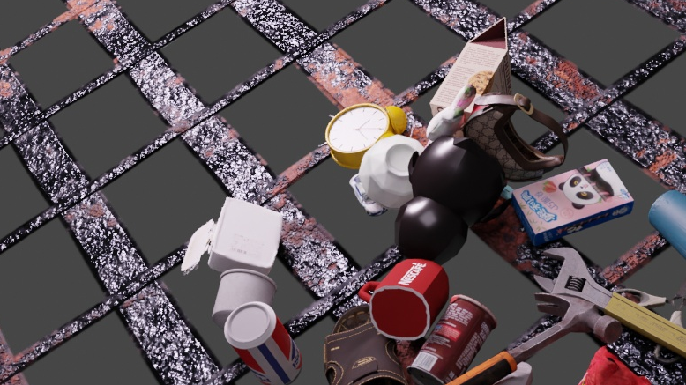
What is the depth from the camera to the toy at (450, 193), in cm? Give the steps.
Edge pixels: (481, 148), (399, 252)
Physical size across the line of sight ~ 18.8 cm
Size in pixels = sqrt((481 - 399)**2 + (252 - 148)**2) = 132 px
Focal length ~ 810 px
Distance = focal length * physical size / size in pixels = 810 * 18.8 / 132 = 115.4 cm
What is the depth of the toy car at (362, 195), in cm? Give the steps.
Edge pixels: (350, 178), (380, 215)
Physical size across the line of sight ~ 7.4 cm
Size in pixels = sqrt((380 - 350)**2 + (215 - 178)**2) = 48 px
Distance = focal length * physical size / size in pixels = 810 * 7.4 / 48 = 124.9 cm
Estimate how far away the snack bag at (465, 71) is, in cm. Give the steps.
Edge pixels: (503, 18), (432, 114)
Physical size across the line of sight ~ 19.2 cm
Size in pixels = sqrt((503 - 432)**2 + (114 - 18)**2) = 119 px
Distance = focal length * physical size / size in pixels = 810 * 19.2 / 119 = 130.7 cm
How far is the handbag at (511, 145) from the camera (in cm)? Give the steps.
Edge pixels: (479, 96), (551, 170)
Physical size across the line of sight ~ 15.0 cm
Size in pixels = sqrt((551 - 479)**2 + (170 - 96)**2) = 103 px
Distance = focal length * physical size / size in pixels = 810 * 15.0 / 103 = 118.0 cm
